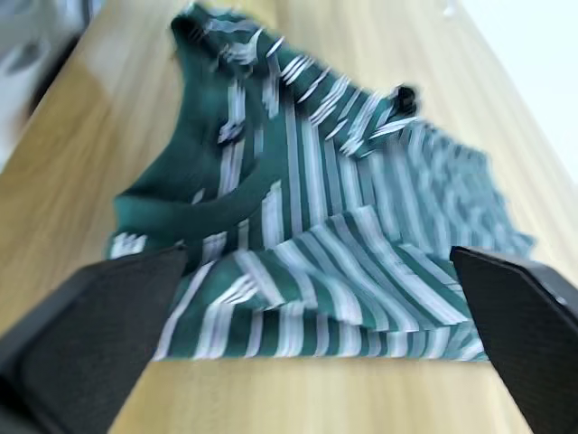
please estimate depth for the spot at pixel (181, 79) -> 19.9 cm.
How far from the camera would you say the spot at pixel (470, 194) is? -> 34.0 cm.
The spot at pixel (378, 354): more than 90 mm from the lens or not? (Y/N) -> Y.
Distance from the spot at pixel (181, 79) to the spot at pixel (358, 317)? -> 20.7 cm.
